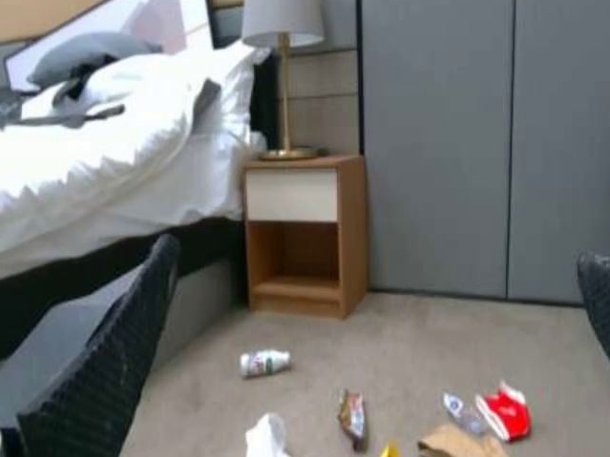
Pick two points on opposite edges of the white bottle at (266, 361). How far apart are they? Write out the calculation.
Real span ≈ 13.9 cm
Opposite edges: (239, 365), (291, 359)
Span in the image = sqrt((291 - 239)^2 + (365 - 359)^2) = 52 px
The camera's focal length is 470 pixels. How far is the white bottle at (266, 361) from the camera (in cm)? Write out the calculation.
Depth = focal length * real span / span in the image = 470 * 13.9 / 52 = 125.6 cm
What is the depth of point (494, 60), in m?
1.615
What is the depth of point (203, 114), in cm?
165.1
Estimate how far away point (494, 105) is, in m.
1.639
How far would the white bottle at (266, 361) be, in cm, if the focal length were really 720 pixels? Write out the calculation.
Depth = focal length * real span / span in the image = 720 * 13.9 / 52 = 192.5 cm
